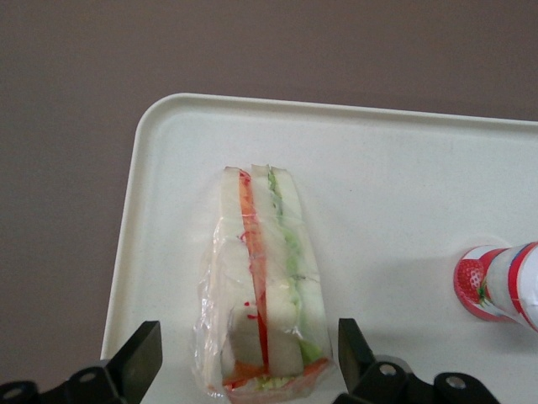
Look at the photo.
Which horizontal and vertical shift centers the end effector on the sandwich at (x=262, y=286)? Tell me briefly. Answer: About 0.8 cm to the right and 2.3 cm up.
